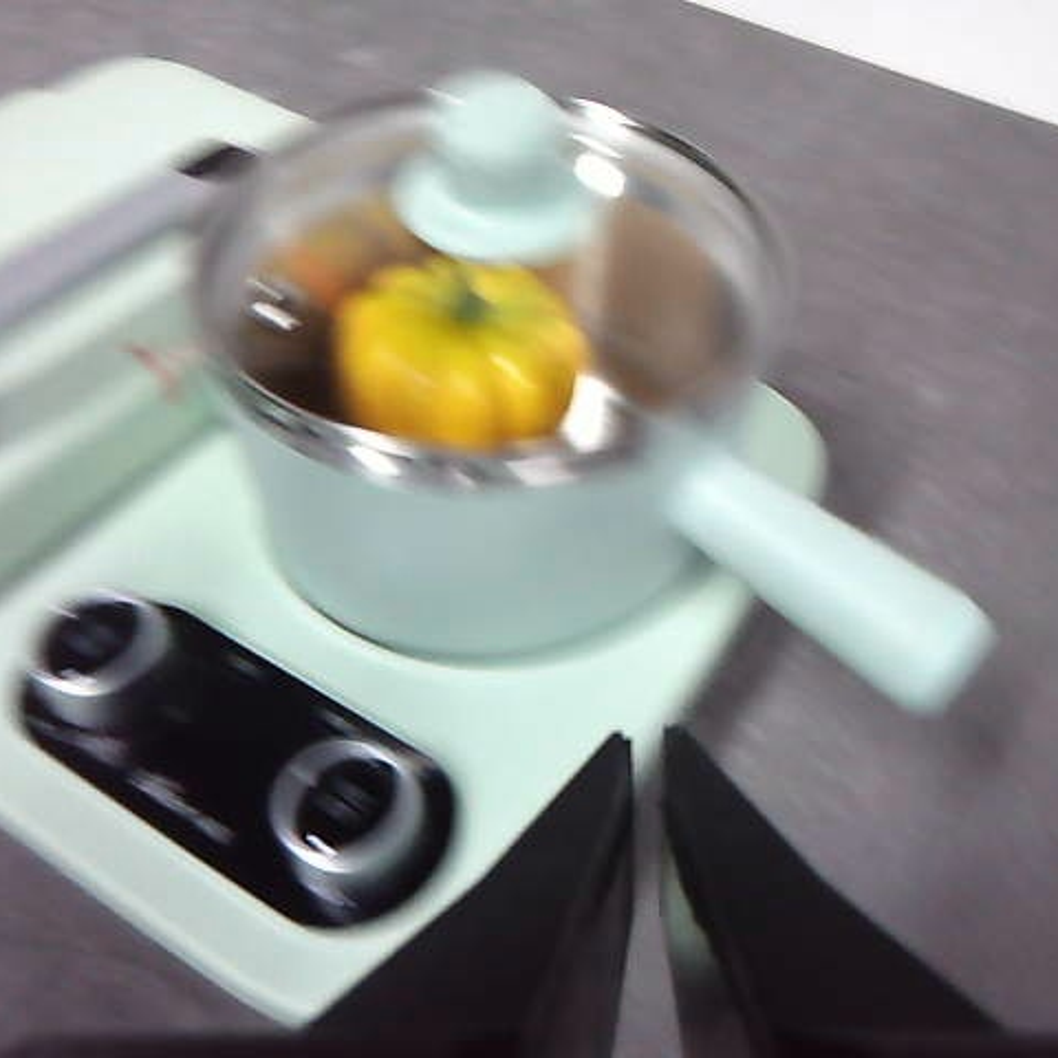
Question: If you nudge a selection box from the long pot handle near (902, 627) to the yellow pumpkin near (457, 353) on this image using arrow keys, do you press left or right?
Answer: left

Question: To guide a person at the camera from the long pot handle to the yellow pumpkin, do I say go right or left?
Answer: left

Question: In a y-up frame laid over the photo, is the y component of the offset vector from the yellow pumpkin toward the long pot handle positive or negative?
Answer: negative

